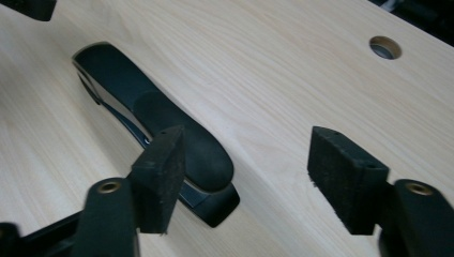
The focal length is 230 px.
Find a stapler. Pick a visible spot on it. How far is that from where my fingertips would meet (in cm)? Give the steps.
Where the fingertips would meet: pixel (244, 146), depth ≈ 11.2 cm
Stapler: pixel (122, 89), depth ≈ 18.5 cm
Ahead = object depth - fingertip depth = 18.5 - 11.2 = 7.3 cm
Right of the fingertips ≈ -9.2 cm
Down from the fingertips ≈ -4.0 cm
Distance = √(ahead² + right² + down²) = √(7.3² + (-9.2)² + (-4.0)²) = 12.4 cm
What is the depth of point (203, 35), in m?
0.33
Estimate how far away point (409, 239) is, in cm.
5.2
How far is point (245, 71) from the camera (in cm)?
30.8
